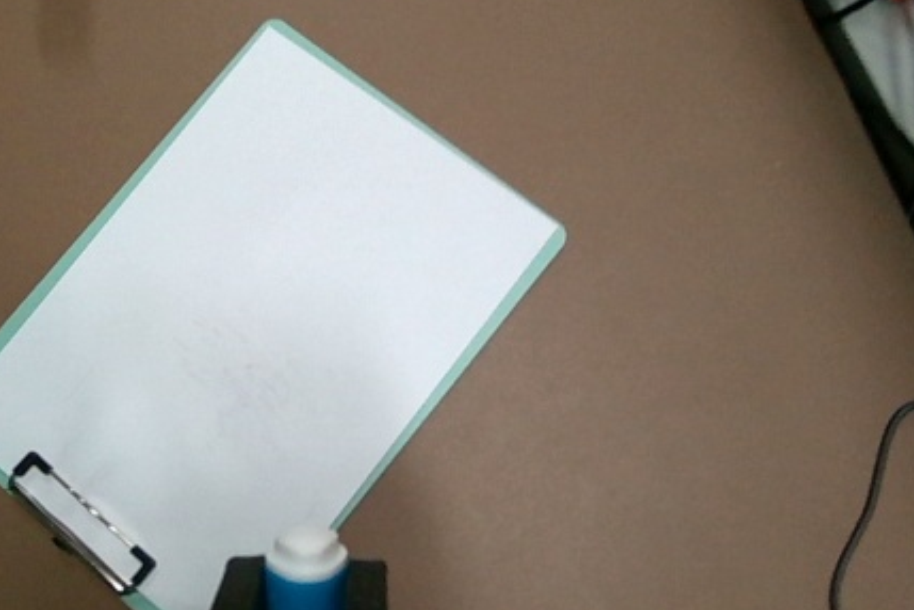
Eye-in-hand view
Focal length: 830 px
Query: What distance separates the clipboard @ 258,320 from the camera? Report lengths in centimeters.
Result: It's 46.3 cm away.
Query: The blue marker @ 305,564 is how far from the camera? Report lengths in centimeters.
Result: The camera is 14.9 cm from the blue marker @ 305,564.
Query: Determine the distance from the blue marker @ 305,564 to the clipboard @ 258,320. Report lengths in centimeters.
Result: roughly 32.0 cm
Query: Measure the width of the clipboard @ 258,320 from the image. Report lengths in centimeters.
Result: Around 30.5 cm across.
